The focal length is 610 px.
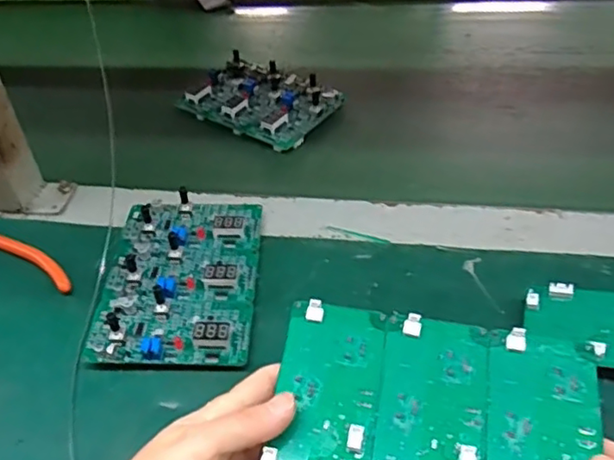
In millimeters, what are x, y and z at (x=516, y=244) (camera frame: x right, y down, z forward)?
(149, 10, 445)

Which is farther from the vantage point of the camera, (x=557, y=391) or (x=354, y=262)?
(x=354, y=262)

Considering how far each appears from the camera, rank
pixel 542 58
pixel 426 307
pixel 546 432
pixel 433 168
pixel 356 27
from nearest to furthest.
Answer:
1. pixel 546 432
2. pixel 426 307
3. pixel 433 168
4. pixel 542 58
5. pixel 356 27

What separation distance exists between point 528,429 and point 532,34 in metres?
0.514

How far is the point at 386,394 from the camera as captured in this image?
0.966 ft

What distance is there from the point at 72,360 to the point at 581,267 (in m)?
0.346

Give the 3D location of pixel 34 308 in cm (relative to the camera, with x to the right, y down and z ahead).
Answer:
(-19.2, 5.6, 41.9)

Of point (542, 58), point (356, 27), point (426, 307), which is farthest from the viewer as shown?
point (356, 27)

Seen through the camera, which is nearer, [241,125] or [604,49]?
[241,125]

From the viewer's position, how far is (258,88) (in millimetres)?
602

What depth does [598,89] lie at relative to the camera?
1.987ft

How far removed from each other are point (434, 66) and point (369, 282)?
0.308 m

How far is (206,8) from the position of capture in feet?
2.562

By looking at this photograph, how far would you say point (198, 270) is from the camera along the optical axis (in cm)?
42.4

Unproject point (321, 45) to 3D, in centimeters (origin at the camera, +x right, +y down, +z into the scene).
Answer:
(1.5, -20.4, 67.6)

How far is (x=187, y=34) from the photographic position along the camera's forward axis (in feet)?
2.471

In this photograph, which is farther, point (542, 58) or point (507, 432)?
point (542, 58)

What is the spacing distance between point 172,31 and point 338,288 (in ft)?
1.613

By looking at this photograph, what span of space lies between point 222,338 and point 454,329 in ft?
0.460

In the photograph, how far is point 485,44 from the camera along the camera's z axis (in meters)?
0.669

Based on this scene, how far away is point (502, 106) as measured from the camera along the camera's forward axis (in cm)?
58.1

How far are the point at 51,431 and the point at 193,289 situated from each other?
124 mm

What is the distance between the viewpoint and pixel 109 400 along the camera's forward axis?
1.223ft
